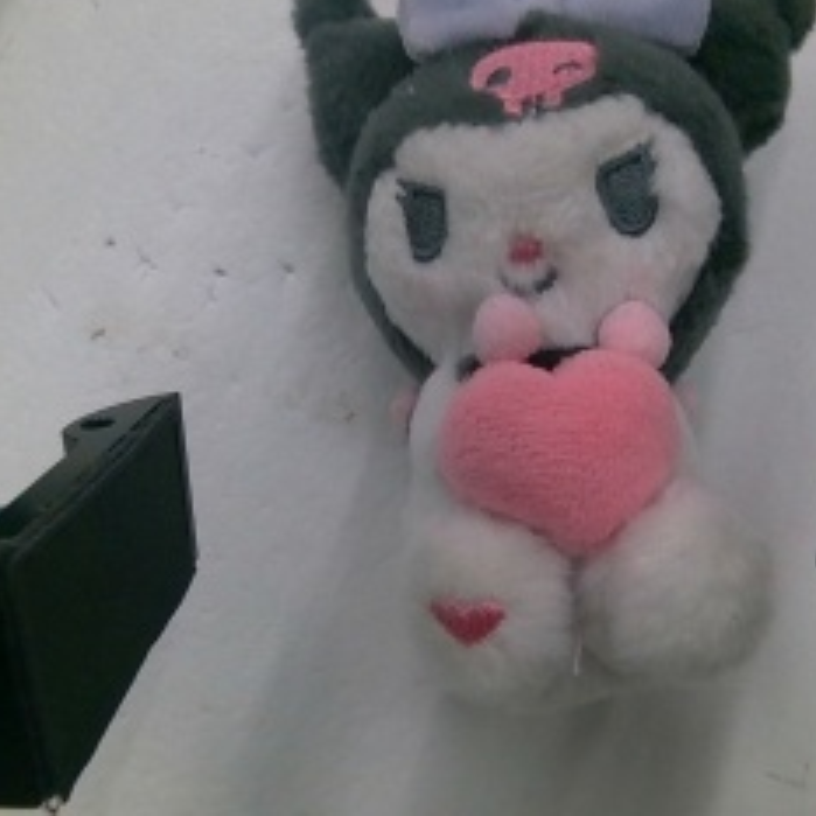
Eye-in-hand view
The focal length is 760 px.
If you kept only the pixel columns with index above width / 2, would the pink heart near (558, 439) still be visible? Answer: yes
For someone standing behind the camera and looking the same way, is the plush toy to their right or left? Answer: right
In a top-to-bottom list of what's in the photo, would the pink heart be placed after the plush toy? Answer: yes
